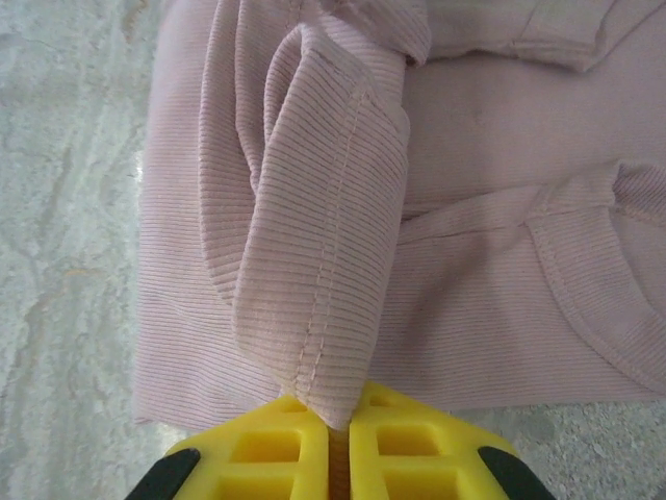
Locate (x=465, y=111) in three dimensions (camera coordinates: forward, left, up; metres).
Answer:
(0.176, -0.057, 0.060)

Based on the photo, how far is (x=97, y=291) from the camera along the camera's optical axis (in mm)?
179

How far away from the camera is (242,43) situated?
102mm

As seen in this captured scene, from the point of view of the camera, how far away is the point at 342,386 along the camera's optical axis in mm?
75

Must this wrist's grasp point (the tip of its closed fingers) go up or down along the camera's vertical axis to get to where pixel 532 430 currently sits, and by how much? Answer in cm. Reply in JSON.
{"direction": "down", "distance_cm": 3.6}

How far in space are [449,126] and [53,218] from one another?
0.599 ft

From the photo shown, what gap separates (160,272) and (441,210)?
0.112m

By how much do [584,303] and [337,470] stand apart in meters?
0.136

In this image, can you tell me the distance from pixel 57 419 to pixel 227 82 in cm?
16.4

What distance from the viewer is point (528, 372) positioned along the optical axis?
16.1 centimetres

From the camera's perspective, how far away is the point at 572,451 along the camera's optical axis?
15.7 centimetres

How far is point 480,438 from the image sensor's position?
66 mm

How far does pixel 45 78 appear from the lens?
19.3 cm

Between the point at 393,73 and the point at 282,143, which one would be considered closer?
the point at 282,143

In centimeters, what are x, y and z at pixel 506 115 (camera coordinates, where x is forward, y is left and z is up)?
(17.4, -7.4, 5.8)

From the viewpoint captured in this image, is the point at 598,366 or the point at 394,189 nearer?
the point at 394,189

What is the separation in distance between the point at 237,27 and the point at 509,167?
122mm

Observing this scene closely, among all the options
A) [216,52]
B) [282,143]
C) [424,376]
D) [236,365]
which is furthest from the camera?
[424,376]

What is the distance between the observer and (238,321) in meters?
0.073

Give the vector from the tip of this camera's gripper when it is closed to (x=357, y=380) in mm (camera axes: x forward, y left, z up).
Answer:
(-16, -3, 11)

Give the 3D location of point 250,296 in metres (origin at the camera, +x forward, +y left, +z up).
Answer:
(0.073, 0.015, -0.008)

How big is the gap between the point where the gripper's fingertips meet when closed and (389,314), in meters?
0.072

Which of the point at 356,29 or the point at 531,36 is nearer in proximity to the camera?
the point at 356,29

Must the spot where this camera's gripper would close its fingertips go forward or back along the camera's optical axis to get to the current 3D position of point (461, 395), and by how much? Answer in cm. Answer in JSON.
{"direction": "forward", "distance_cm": 6.3}

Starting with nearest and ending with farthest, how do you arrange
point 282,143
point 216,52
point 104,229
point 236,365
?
point 282,143
point 216,52
point 236,365
point 104,229

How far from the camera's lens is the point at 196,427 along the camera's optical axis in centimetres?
14.0
